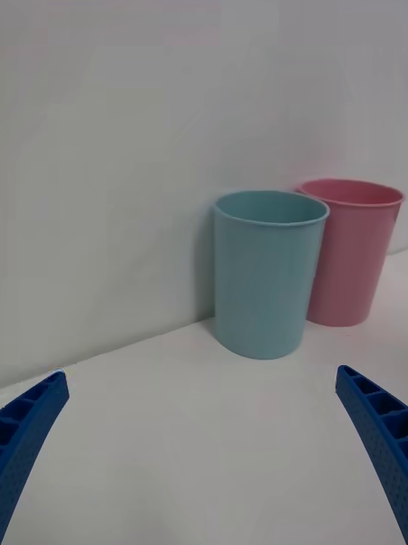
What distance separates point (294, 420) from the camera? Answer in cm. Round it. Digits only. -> 44
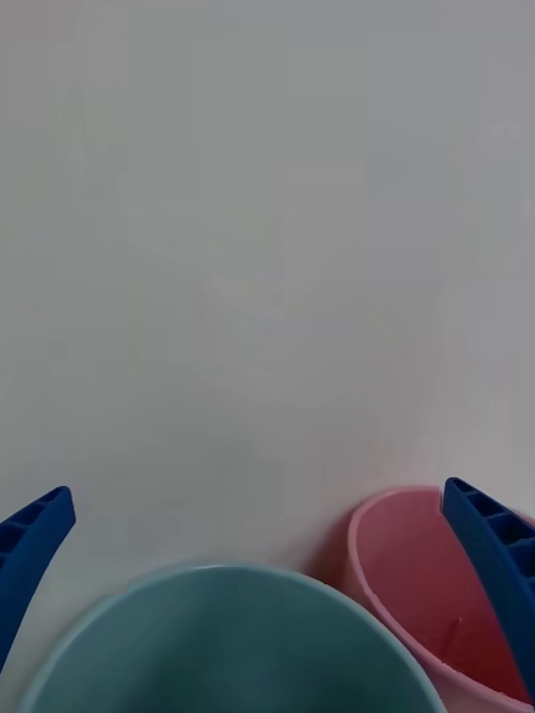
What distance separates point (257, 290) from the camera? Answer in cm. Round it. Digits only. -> 22
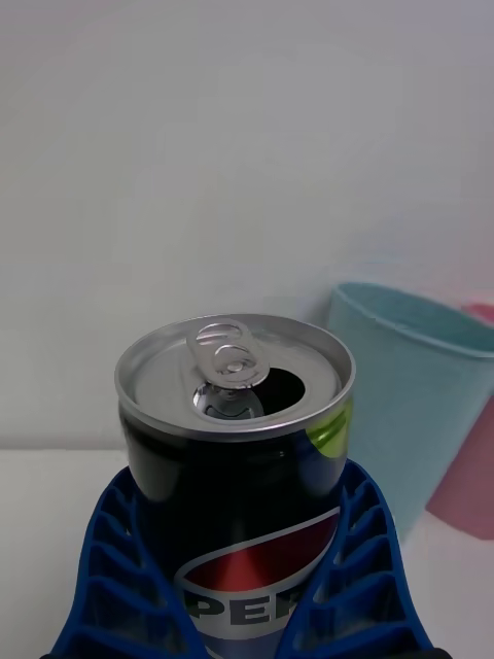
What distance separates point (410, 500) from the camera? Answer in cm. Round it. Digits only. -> 36
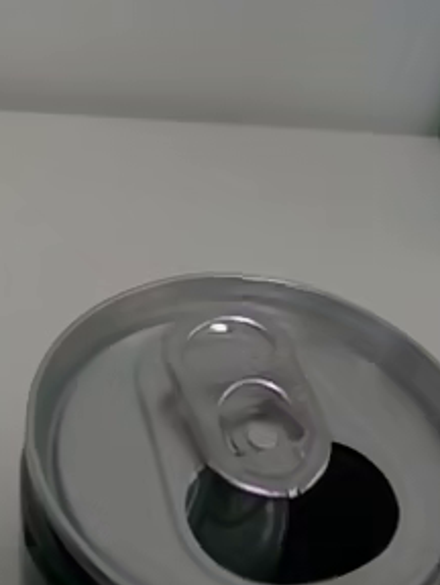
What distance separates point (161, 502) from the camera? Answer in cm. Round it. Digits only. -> 8
